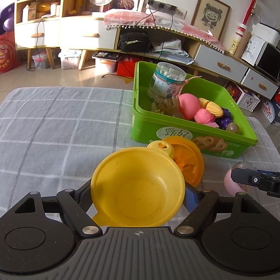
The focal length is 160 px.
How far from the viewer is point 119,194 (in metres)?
0.135

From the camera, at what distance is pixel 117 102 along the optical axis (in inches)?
12.94

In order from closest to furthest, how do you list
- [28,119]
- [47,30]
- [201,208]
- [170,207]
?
1. [201,208]
2. [170,207]
3. [28,119]
4. [47,30]

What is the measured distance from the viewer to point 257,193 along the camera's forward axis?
255 millimetres

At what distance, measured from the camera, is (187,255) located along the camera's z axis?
0.044 m

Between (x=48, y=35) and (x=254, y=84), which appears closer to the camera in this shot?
(x=48, y=35)

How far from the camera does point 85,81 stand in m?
0.975

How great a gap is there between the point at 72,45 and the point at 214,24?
1.125m

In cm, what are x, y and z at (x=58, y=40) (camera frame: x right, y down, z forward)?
(-54.5, -67.9, 83.3)

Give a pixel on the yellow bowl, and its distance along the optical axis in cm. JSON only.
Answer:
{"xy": [139, 189], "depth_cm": 13.9}

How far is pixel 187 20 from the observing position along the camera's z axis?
0.995 meters

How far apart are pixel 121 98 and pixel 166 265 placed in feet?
1.084

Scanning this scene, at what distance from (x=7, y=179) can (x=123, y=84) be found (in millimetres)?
969

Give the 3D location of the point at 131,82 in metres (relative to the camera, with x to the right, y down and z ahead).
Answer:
(-0.056, -0.392, 1.061)

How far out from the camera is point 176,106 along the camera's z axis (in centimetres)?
29.8

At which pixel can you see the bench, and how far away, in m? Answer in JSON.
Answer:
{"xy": [42, 133], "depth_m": 0.238}

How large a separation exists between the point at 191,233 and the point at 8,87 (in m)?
1.274

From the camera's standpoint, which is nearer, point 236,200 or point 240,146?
point 236,200

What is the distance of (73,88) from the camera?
1.104ft
